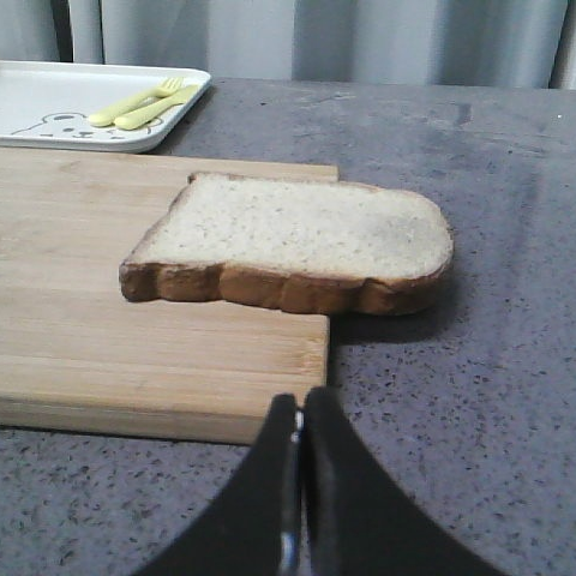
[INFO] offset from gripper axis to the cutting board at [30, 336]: Left: 10.6 centimetres and down: 3.1 centimetres.
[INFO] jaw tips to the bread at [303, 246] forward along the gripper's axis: 15.3 centimetres.
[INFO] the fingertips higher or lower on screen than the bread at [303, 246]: Lower.
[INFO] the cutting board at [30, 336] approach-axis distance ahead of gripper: 10.6 centimetres.
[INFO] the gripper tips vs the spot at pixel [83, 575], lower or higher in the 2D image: Higher.
